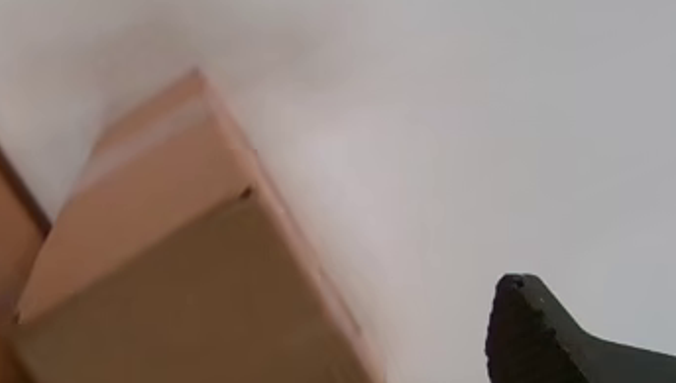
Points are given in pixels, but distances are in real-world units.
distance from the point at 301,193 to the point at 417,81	0.073 m
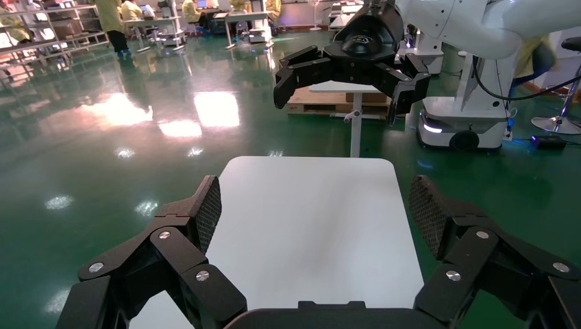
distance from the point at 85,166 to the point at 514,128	3.280 m
